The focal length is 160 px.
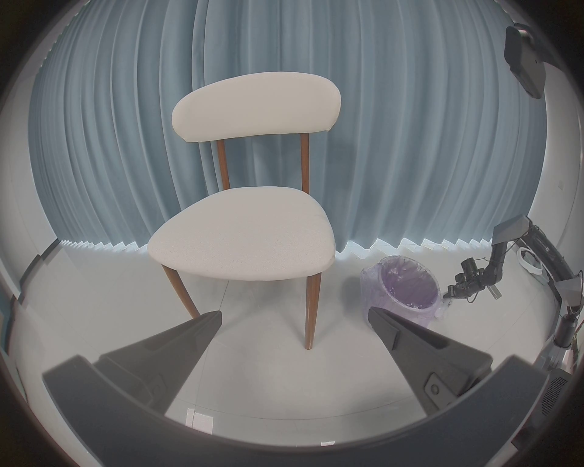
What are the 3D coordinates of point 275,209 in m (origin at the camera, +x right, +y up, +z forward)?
(-0.040, 0.059, 0.374)

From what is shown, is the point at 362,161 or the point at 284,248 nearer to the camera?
the point at 284,248

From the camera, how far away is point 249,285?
2.322 ft

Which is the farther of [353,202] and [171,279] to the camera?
[353,202]

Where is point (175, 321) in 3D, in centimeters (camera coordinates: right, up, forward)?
(-49.4, -37.4, 52.6)

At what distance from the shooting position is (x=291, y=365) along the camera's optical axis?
1.437 feet

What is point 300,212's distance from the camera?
359 millimetres

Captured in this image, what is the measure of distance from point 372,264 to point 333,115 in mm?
741

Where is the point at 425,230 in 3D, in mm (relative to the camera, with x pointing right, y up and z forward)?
(833, 24, 799)

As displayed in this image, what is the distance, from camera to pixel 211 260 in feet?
0.806

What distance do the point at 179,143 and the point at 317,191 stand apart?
649mm

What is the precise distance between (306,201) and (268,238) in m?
0.173

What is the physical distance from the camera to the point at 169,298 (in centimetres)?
60.7

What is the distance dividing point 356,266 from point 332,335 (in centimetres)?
39.0

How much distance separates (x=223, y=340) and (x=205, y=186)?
66.7 centimetres

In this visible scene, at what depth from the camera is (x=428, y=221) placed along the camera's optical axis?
0.772 meters

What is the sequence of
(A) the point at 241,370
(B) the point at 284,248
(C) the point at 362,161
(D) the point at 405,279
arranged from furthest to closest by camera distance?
(C) the point at 362,161, (D) the point at 405,279, (A) the point at 241,370, (B) the point at 284,248

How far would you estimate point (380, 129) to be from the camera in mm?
530

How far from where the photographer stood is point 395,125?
1.576ft

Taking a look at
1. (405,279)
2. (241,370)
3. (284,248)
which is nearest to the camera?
(284,248)

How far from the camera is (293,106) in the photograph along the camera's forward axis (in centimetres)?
34.0

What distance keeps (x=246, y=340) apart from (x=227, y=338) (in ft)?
0.242

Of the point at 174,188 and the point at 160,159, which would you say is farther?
the point at 174,188
